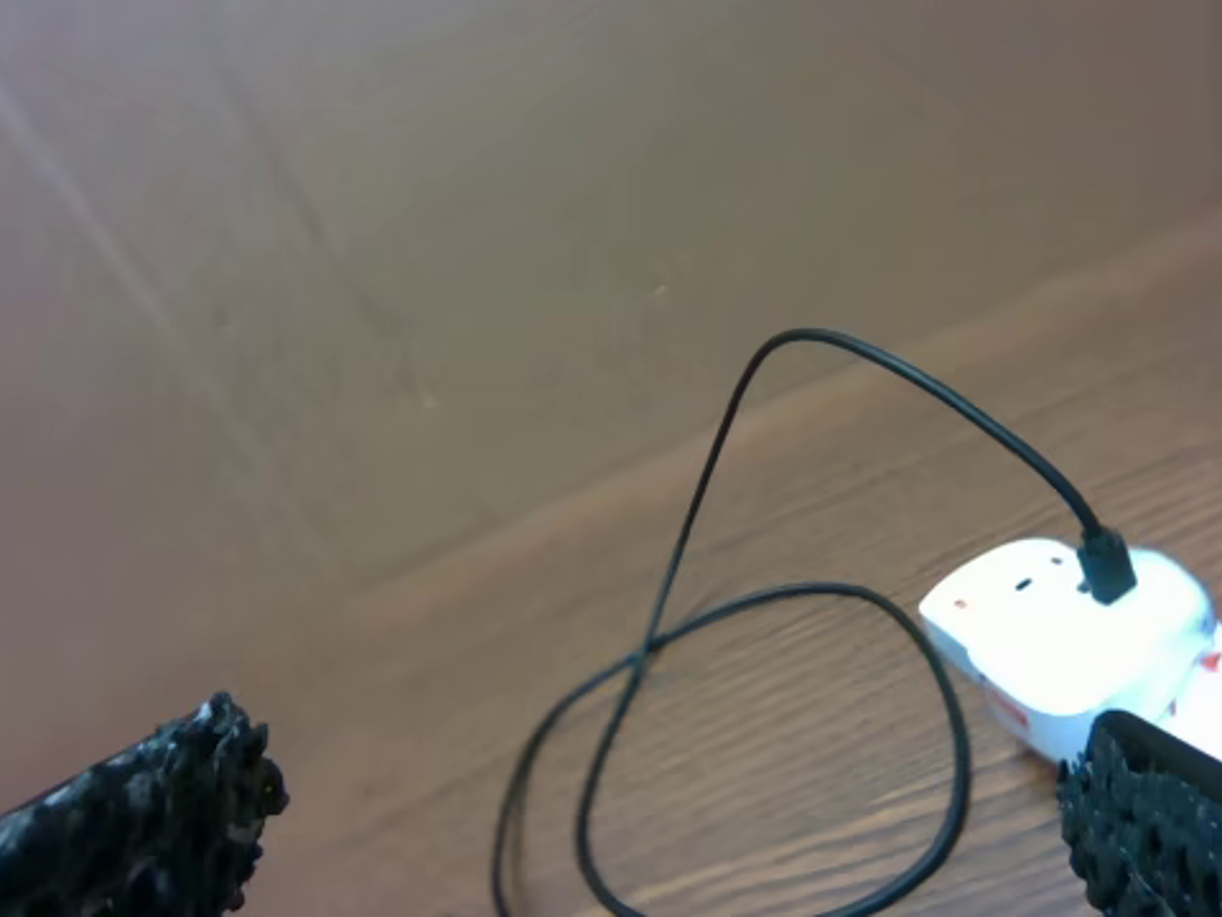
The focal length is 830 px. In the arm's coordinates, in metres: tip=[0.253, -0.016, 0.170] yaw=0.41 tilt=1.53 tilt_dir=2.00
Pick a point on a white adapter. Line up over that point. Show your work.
White adapter: at (1073, 658)
Spot straight below the gripper: below the picture
Error right in the picture ~ 0.069 m
Error up in the picture ~ 0.132 m
Picture right, in the arm's axes = (cos(yaw), sin(yaw)) = (cos(0.41), sin(0.41)) = (0.917, 0.399)
Picture up, in the arm's axes = (-sin(yaw), cos(yaw)) = (-0.399, 0.917)
Move = error right * picture right + error up * picture up = 0.069 * (0.917, 0.399) + 0.132 * (-0.399, 0.917) = (0.011, 0.149) m
Goal = tip + move = (0.253, -0.016) + (0.011, 0.149) = (0.264, 0.133) m
Length of the move = sqrt(0.011**2 + 0.149**2) = 0.149 m
Lined up before the move (within 0.02 m)? 0.149 >= 0.02, so no
